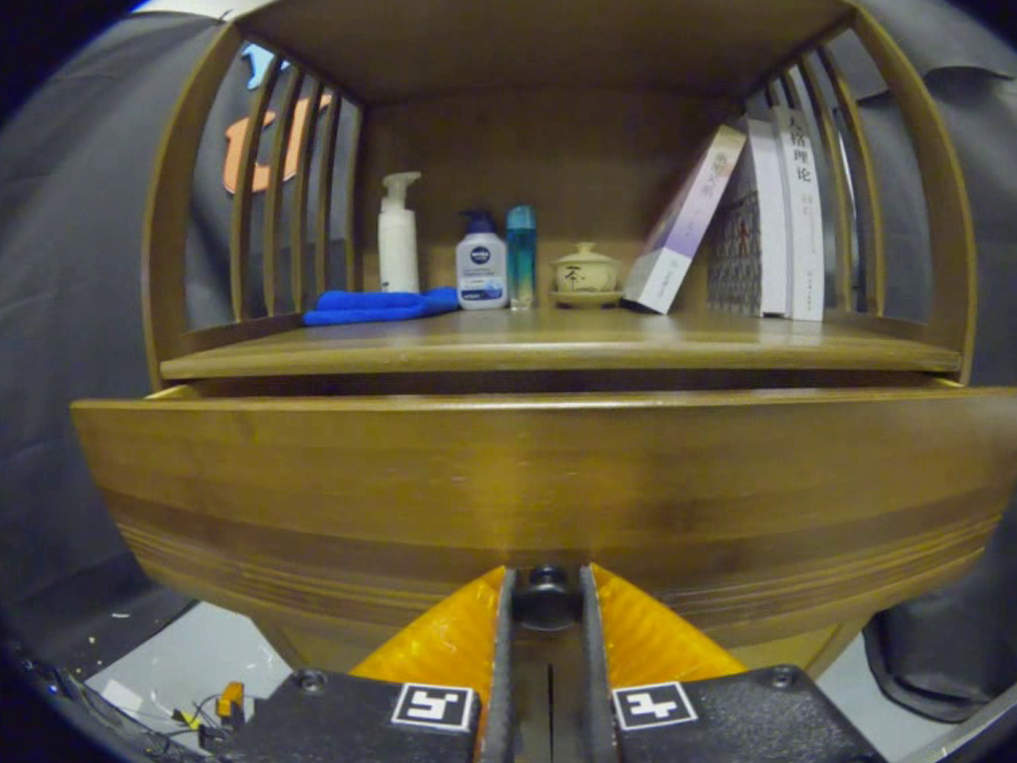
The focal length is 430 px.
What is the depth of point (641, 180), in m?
0.472
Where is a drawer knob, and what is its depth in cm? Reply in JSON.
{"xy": [547, 592], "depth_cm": 12.9}
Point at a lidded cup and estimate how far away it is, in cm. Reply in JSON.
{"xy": [586, 273], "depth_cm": 44.2}
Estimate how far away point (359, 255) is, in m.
0.503
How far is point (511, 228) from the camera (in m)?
0.459
